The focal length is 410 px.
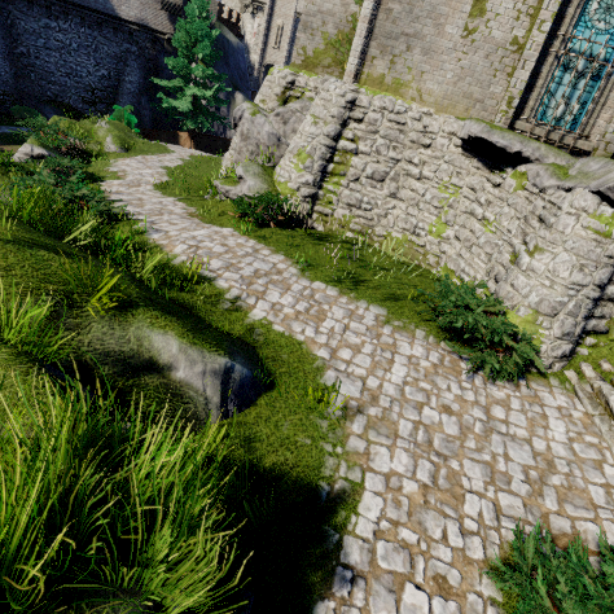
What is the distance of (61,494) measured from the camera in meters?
3.02

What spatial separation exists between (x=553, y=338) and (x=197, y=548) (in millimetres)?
7660

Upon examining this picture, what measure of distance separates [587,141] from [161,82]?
85.6 feet

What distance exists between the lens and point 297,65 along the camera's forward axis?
15805 millimetres

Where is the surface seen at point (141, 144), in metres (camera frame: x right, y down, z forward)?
(-8.15, -8.15, 21.03)

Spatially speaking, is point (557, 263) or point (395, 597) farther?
point (557, 263)

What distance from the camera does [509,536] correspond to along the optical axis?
4.98 metres

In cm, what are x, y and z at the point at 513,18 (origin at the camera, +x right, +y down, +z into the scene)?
(580, -809, 1083)

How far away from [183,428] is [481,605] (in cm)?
372

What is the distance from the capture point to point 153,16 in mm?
29226

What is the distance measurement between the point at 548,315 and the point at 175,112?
29092 millimetres

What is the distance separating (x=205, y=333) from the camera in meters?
5.77

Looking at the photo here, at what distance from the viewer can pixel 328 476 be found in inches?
205

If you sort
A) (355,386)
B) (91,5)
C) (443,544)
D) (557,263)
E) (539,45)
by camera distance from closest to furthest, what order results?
(443,544), (355,386), (557,263), (539,45), (91,5)

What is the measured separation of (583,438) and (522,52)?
33.6 feet

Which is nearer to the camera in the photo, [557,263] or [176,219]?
[557,263]

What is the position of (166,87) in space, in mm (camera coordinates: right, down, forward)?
(-9355, -14820, 28060)

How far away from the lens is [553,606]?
4052mm

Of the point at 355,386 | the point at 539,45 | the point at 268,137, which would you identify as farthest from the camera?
the point at 268,137

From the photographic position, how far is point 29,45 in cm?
2932

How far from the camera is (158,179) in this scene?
1609cm

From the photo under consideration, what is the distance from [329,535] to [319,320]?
410 cm

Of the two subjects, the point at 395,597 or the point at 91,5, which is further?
the point at 91,5
